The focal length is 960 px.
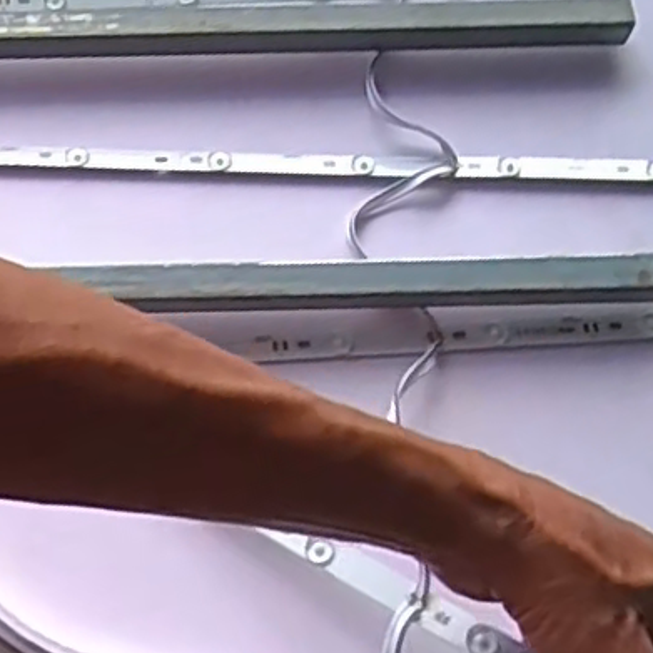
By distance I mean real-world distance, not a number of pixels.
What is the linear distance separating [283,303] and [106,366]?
19.1cm

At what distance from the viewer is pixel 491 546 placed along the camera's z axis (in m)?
0.335

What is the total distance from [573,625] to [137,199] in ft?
0.976

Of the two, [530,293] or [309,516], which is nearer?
[309,516]

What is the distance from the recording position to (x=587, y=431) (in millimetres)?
473

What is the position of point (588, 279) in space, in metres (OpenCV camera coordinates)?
(0.124, -0.023, 0.469)

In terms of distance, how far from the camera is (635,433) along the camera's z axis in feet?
1.557

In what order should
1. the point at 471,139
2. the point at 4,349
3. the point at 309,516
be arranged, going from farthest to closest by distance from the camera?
the point at 471,139
the point at 309,516
the point at 4,349

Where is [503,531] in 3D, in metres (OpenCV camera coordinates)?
(0.058, 0.068, 0.332)

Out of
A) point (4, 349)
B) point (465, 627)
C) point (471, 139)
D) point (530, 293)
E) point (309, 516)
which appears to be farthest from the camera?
point (471, 139)

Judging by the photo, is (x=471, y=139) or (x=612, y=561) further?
(x=471, y=139)

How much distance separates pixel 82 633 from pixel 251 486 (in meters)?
0.171

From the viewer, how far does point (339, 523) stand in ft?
1.091

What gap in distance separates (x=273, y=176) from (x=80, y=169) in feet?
0.341

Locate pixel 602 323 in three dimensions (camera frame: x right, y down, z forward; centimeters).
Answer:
(13.5, -0.3, 48.8)

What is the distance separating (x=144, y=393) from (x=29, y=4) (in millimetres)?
338

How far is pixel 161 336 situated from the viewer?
29.8 centimetres

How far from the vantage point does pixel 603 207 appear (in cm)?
50.5

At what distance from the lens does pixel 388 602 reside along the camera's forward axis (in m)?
0.431

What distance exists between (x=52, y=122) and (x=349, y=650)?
12.10 inches

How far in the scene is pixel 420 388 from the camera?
46.8cm

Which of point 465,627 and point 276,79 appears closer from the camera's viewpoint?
point 465,627

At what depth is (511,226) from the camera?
1.640 ft
